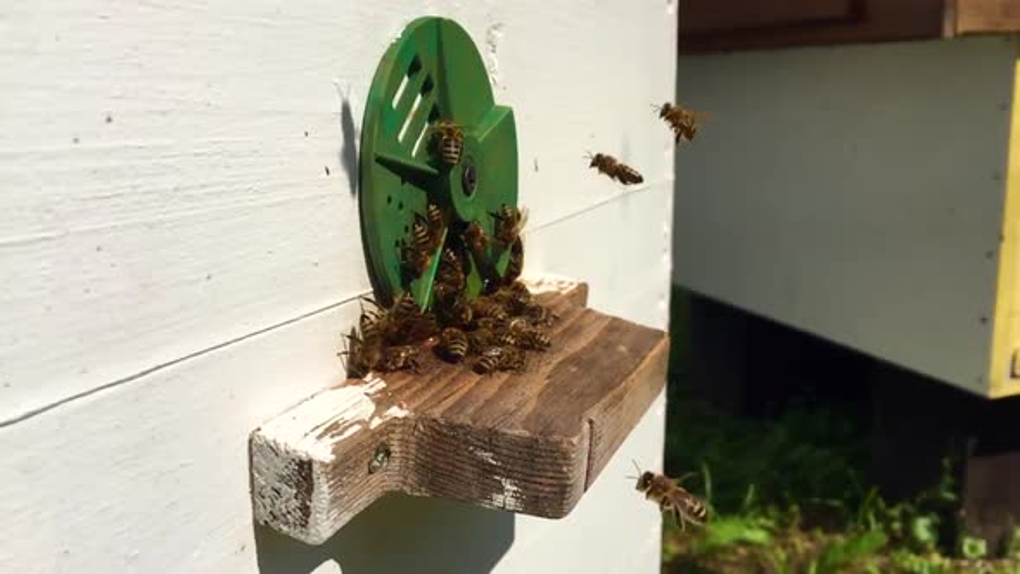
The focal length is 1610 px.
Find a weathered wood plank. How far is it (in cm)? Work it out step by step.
Pixel: (462, 427)
Opposite edges: (255, 486), (663, 372)
Size in pixels = sqrt((663 - 255)^2 + (486 - 372)^2) = 424 px
True size: about 15.4 cm
Distance from the camera = focal length * true size / size in pixels = 1610 * 15.4 / 424 = 58.5 cm
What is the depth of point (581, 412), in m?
0.598
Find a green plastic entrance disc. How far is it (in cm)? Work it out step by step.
Pixel: (419, 156)
Opposite edges: (422, 305), (439, 18)
Size in pixels = sqrt((439 - 422)^2 + (305 - 18)^2) = 288 px
True size: about 11.5 cm
Distance from the camera = focal length * true size / size in pixels = 1610 * 11.5 / 288 = 64.3 cm
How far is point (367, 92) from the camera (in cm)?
61.3
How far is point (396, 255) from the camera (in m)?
0.637
